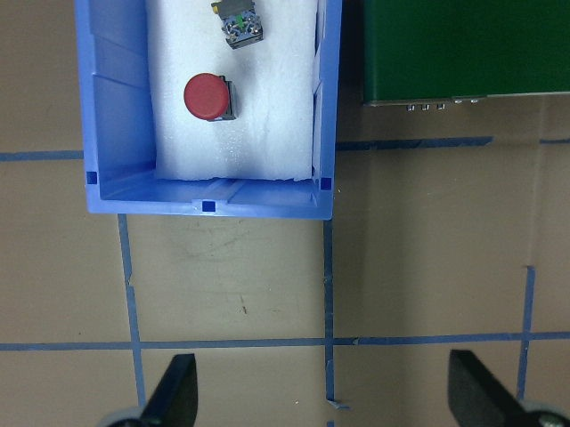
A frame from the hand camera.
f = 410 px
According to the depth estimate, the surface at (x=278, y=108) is 0.424 metres from the camera.
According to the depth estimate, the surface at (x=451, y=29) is 0.369 metres from the camera.
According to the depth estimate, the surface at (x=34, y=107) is 0.462 metres from the camera.
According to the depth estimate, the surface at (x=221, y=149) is 0.434 metres from the camera.
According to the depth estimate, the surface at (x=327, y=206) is 0.337 metres from the camera.
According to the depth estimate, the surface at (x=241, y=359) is 0.520 metres from the camera.
